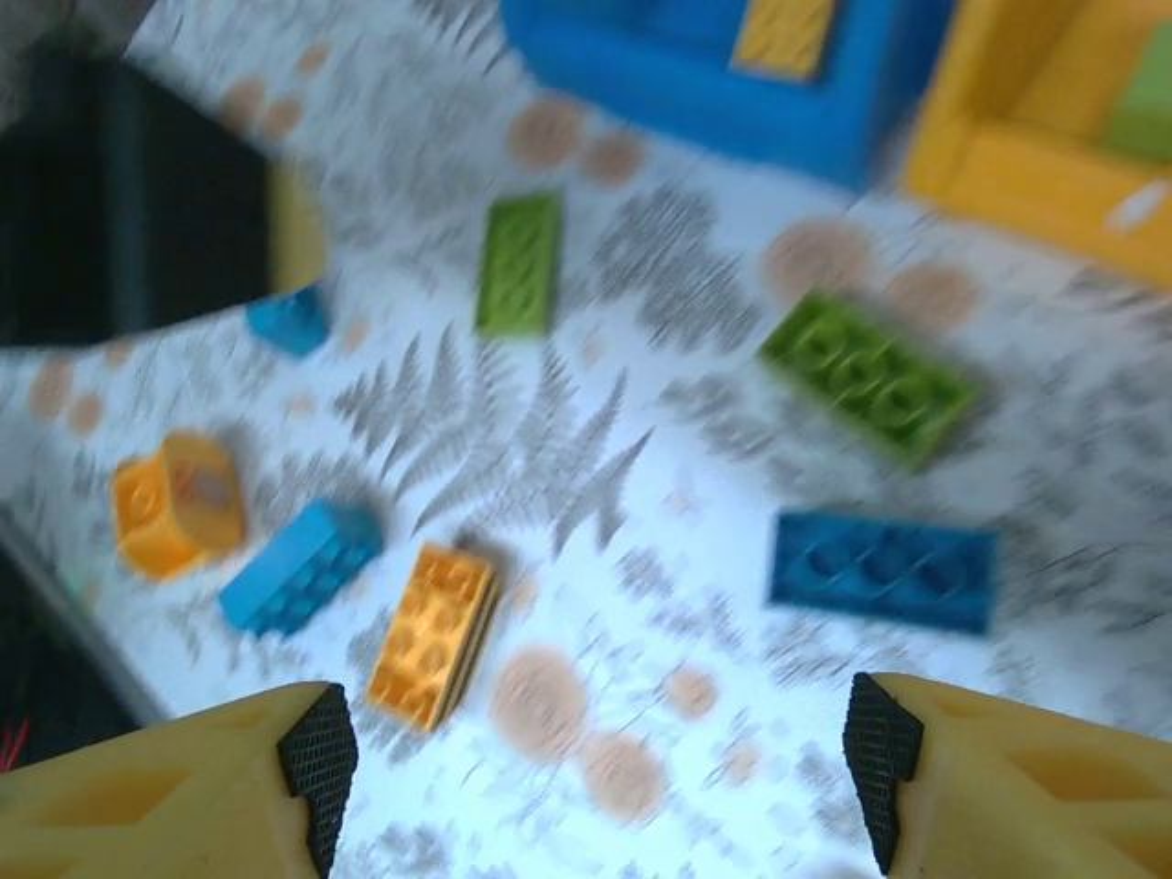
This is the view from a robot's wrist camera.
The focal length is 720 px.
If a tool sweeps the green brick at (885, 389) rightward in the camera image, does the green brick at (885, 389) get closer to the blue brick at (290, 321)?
No.
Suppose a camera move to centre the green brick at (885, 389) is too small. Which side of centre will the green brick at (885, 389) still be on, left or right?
Right.
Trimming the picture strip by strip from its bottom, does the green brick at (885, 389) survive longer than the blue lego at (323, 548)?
Yes.
